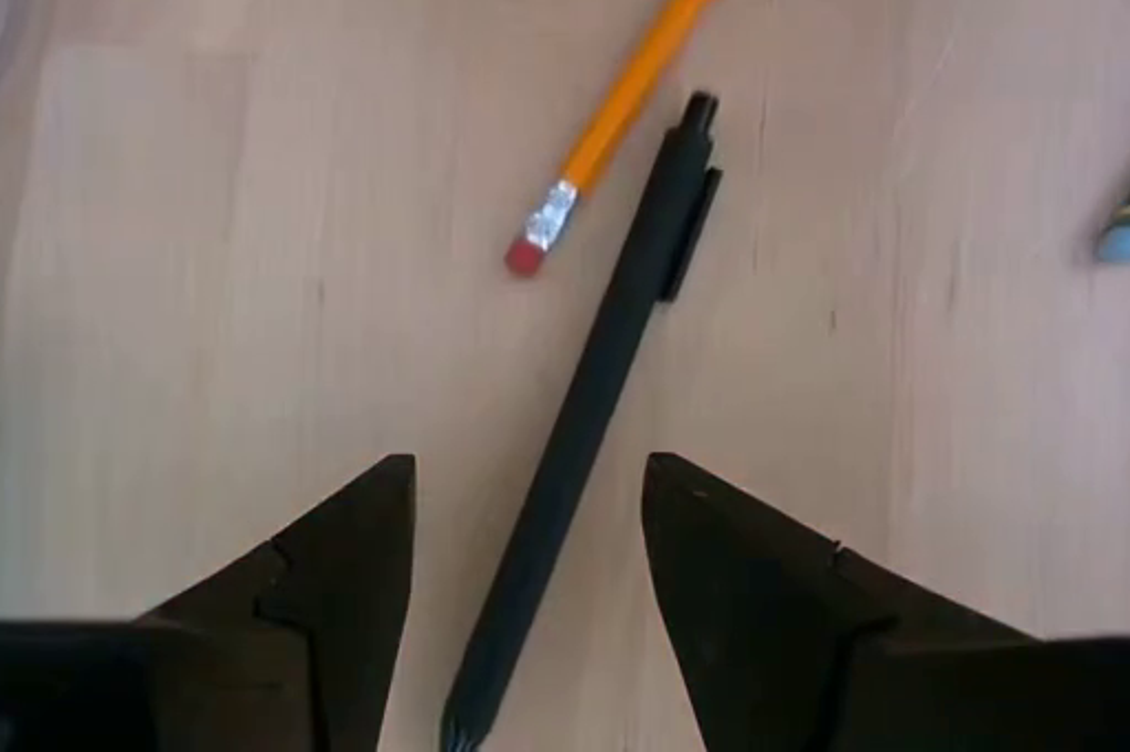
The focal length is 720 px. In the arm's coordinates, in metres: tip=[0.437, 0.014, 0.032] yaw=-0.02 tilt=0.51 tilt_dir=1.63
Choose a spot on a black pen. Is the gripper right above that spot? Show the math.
Black pen: pixel (592, 400)
Where the gripper would land: (529, 484)
Error right in the image ≈ 0.012 m
Error up in the image ≈ 0.016 m
Image right, in the arm's axes = (cos(yaw), sin(yaw)) = (cos(-0.02), sin(-0.02)) = (1.000, -0.020)
Image up, in the arm's axes = (-sin(yaw), cos(yaw)) = (0.020, 1.000)
Move = error right * image right + error up * image up = 0.012 * (1.000, -0.020) + 0.016 * (0.020, 1.000) = (0.012, 0.016) m
Target = tip + move = (0.437, 0.014) + (0.012, 0.016) = (0.449, 0.030) m
Length of the move = sqrt(0.012^2 + 0.016^2) = 0.02000 m
Lined up (within 0.02 m)? 0.02000 >= 0.02, so no
